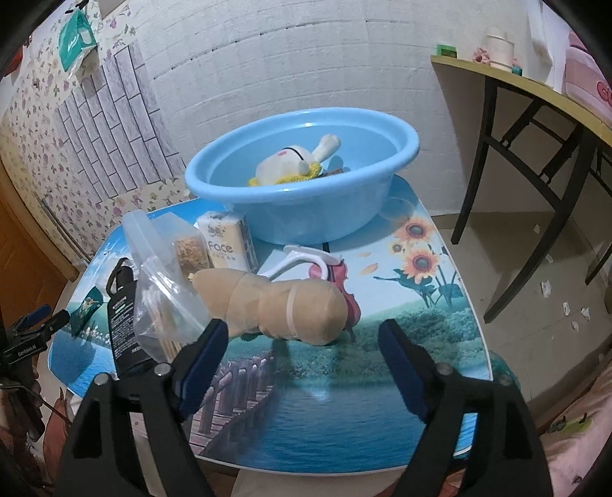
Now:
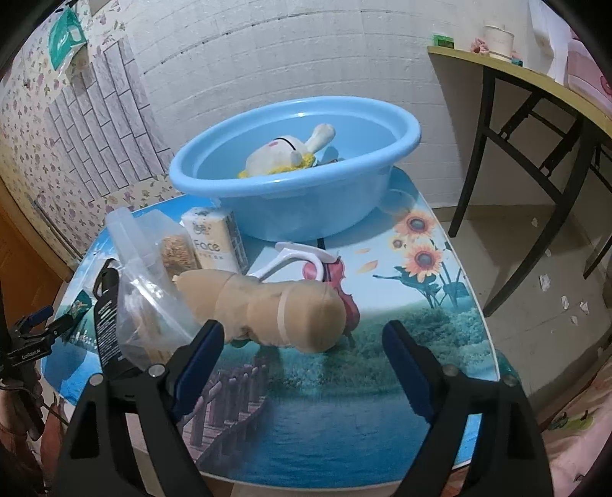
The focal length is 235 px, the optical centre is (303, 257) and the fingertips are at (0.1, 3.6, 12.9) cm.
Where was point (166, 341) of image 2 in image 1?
[181, 334]
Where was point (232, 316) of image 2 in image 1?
[244, 311]
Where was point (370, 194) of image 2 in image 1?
[371, 202]
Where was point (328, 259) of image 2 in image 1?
[332, 261]
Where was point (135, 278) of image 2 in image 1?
[153, 275]
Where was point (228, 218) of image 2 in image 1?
[241, 222]
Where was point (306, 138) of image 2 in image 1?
[313, 148]
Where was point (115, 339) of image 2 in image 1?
[130, 332]
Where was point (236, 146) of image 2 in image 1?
[247, 155]
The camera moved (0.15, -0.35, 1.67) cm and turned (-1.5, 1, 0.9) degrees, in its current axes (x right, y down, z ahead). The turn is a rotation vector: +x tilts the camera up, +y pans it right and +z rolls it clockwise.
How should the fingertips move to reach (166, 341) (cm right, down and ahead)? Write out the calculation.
Same point in image 1: (181, 334)
Lens distortion: too large to triangulate
Depth ≈ 13.0 cm
Right of the camera ≈ -9.1 cm
Down from the camera ≈ 5.6 cm
From the fingertips = (right, down, depth) - fingertips = (-9.1, 5.6, 13.0) - (0.1, 3.6, 12.9) = (-9.2, 2.0, 0.1) cm
Between the fingers? no
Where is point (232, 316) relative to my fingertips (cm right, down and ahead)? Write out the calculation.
Same point in image 1: (244, 311)
Lens distortion: too large to triangulate
Depth ≈ 13.6 cm
Right of the camera ≈ -4.3 cm
Down from the camera ≈ 3.6 cm
From the fingertips = (right, down, depth) - fingertips = (-4.3, 3.6, 13.6) - (0.1, 3.6, 12.9) = (-4.4, 0.0, 0.7) cm
Between the fingers? maybe
